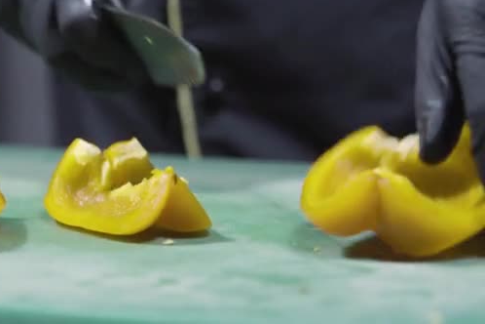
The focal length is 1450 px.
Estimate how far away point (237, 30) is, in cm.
107.4
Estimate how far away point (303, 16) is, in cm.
105.0
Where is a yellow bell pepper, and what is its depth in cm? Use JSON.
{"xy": [121, 192], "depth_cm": 74.9}
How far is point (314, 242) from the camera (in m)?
0.735
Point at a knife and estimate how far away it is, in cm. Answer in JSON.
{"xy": [160, 49], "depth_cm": 84.0}
